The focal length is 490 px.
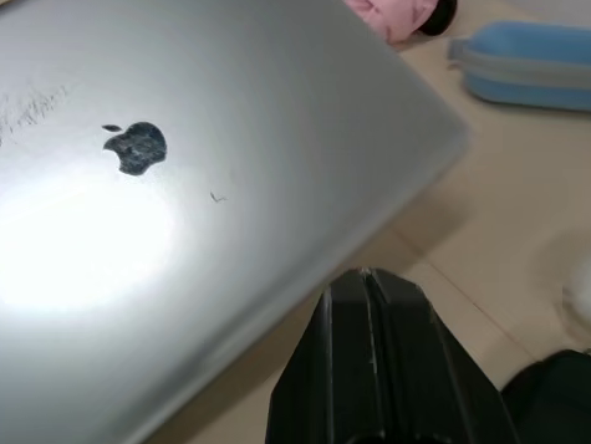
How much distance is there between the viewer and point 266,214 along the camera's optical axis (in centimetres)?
22.7

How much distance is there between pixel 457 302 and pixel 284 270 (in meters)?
0.125

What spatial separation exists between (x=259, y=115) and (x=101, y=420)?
0.501ft

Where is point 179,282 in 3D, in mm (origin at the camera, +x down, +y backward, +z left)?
(26, -208, 49)

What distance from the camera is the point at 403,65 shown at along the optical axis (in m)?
0.274

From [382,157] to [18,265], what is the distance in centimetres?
17.2

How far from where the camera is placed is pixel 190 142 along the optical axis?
0.236 metres

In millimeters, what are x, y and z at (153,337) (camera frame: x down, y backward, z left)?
(46, -197, 57)

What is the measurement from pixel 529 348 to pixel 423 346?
23.5 cm

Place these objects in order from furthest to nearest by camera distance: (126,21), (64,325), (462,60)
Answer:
(462,60)
(126,21)
(64,325)

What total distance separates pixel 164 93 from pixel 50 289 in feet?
0.350

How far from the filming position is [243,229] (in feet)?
0.731

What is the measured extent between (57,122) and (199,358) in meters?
0.130

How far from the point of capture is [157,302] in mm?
203

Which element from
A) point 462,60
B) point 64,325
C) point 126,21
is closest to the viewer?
point 64,325

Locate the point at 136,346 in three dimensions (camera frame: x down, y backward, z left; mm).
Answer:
(49, -195, 63)

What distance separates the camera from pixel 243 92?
0.822 ft

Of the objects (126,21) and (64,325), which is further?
(126,21)

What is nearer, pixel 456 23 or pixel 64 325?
pixel 64 325

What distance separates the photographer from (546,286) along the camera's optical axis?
0.974 ft

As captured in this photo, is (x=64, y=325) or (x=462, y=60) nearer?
(x=64, y=325)

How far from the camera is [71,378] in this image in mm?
183

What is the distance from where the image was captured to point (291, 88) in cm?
25.6
